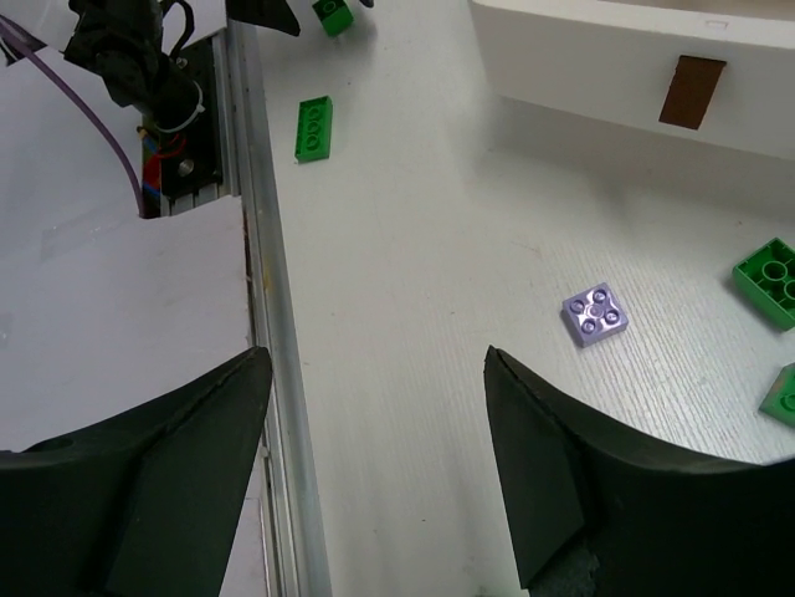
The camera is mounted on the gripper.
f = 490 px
Which way along the image's horizontal axis does the purple brick @ column 594, row 316 need to go to meet the green brick @ column 313, row 142? Reply with left or right. Answer: left
Is the purple brick @ column 594, row 316 too wide for a parallel gripper with a 5.2 cm stroke? Reply YES or NO. Answer: NO
To bring the green brick @ column 313, row 142 over to the purple brick @ column 594, row 316, does the robot need to move it down or up in the image? Answer: down
